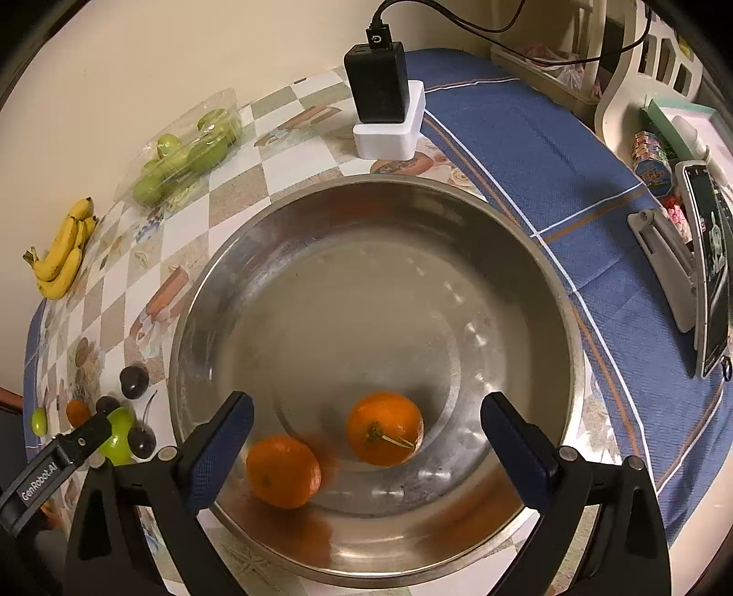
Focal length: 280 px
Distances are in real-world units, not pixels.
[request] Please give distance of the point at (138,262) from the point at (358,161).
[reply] Approx. 267 mm.
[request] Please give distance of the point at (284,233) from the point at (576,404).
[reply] Approx. 200 mm.
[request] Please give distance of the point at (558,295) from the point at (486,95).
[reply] Approx. 276 mm.
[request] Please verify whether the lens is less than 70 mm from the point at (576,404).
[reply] No.
